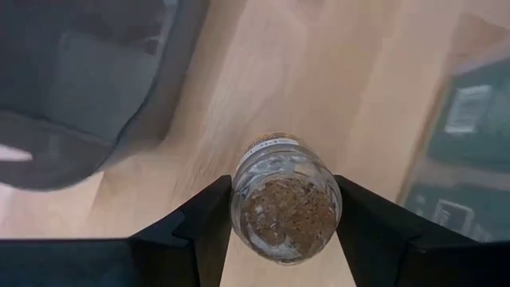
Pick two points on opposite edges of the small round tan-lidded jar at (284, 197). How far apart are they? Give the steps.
True size: about 3.9 cm
Endpoints: (243, 240), (321, 161)
Size in pixels = sqrt((321 - 243)^2 + (240 - 161)^2) = 111 px
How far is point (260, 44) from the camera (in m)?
0.170
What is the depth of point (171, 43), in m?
0.164
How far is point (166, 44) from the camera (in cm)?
16.4
